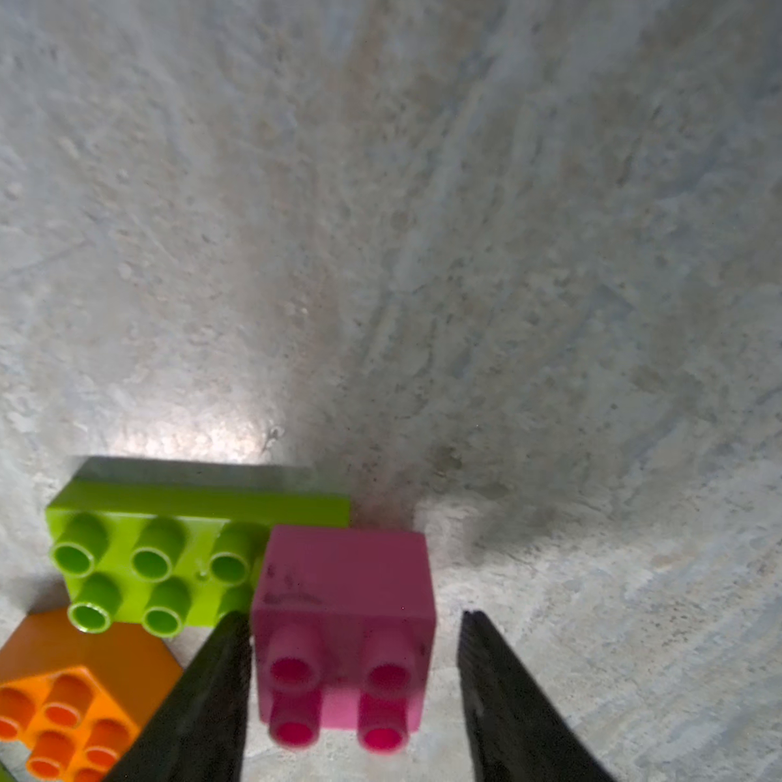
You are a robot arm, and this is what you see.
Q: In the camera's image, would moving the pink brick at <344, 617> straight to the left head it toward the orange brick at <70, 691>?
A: Yes
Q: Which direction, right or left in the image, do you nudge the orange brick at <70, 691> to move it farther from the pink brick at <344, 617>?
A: Left
